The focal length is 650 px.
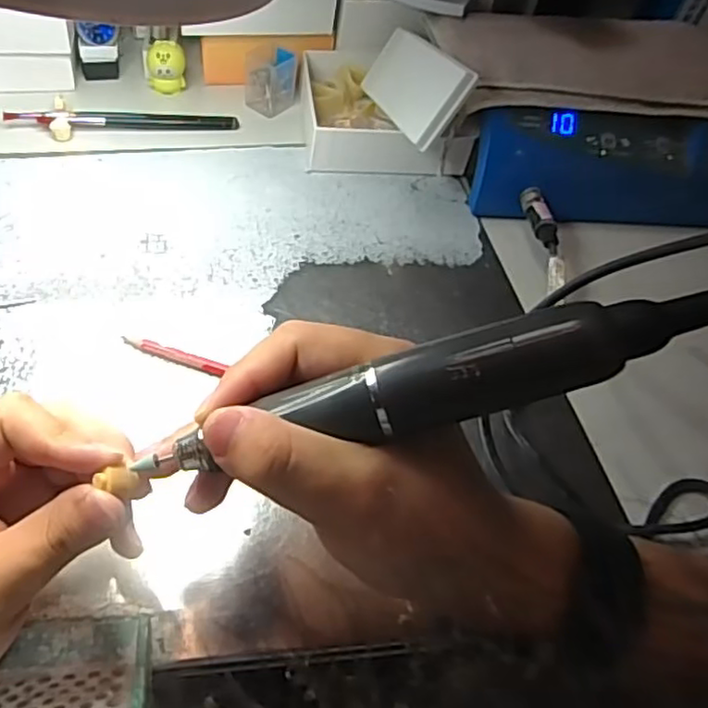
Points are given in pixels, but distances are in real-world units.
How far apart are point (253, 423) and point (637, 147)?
16.02 inches

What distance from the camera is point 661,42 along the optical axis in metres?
0.525

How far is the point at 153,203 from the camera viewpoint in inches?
17.84

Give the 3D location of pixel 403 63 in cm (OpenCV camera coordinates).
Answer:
(3.9, -22.6, 48.8)

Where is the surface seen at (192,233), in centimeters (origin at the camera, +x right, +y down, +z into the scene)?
(-11.4, -8.6, 44.2)

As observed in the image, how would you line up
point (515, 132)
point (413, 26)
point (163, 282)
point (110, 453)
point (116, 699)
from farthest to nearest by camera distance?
point (413, 26), point (515, 132), point (163, 282), point (116, 699), point (110, 453)

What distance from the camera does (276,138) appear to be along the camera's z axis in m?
0.532

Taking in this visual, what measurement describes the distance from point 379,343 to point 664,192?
1.146ft

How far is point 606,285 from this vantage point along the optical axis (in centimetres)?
46.5

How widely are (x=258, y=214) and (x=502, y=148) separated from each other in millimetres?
180

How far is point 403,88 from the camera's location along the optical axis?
47.3 cm

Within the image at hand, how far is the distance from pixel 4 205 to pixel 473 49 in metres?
0.373

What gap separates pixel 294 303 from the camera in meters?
0.422

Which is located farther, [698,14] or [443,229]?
[698,14]

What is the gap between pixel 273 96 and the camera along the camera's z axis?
1.776 feet

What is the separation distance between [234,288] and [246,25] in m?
0.263

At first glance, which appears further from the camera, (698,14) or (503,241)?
(698,14)

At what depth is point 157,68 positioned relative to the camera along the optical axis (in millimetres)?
514

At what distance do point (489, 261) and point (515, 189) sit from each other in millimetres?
59

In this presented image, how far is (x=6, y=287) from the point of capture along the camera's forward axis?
0.391 metres

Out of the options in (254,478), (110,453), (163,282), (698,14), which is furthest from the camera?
(698,14)

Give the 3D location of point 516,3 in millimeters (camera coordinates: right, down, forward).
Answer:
(149, -323, 587)
